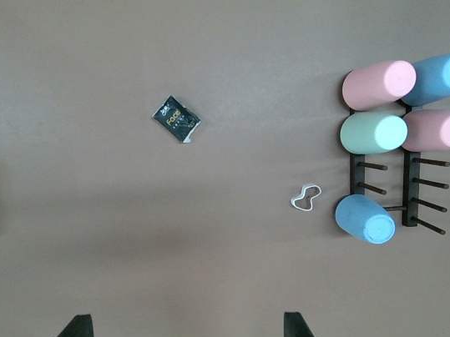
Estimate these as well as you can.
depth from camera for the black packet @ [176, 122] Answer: Around 0.605 m.
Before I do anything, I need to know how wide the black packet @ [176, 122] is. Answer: Around 0.075 m.
